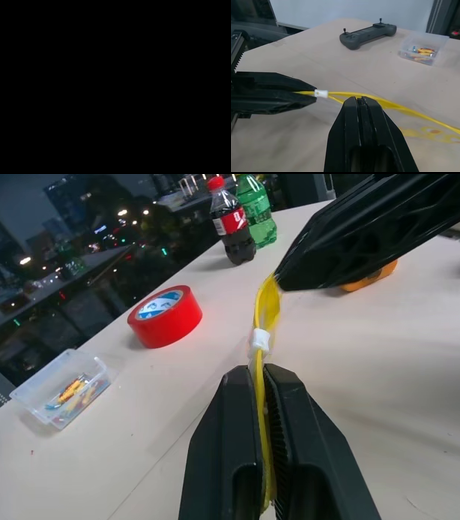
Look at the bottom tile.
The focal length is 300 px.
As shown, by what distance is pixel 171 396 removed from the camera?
322 mm

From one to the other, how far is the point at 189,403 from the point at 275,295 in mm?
200

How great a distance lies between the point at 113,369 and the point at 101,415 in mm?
94

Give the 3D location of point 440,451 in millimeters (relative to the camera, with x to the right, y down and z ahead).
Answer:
(124, 62, 173)

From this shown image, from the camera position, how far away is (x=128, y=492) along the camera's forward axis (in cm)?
23.5

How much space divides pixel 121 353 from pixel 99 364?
75 mm

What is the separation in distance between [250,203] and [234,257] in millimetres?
100

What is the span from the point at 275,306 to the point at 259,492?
0.08m

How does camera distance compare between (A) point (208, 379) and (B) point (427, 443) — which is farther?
(A) point (208, 379)

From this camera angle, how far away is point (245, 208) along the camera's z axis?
546 millimetres

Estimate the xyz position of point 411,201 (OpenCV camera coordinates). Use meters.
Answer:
(0.051, -0.041, 0.084)

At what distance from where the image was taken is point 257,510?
0.200 feet

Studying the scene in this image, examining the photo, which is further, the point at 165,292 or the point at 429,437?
the point at 165,292

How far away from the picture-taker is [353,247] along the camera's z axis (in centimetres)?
9.2

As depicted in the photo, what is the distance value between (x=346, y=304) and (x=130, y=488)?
0.921 ft

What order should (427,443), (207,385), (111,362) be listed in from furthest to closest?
(111,362), (207,385), (427,443)

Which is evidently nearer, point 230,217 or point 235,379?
point 235,379

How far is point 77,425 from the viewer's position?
1.150 feet

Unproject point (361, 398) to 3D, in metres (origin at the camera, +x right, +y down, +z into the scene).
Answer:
(0.099, 0.039, 0.223)

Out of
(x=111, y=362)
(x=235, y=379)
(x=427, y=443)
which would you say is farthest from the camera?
(x=111, y=362)

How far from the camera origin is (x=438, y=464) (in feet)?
0.55

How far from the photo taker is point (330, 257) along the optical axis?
0.315ft

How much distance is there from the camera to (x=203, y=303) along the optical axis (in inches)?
19.16
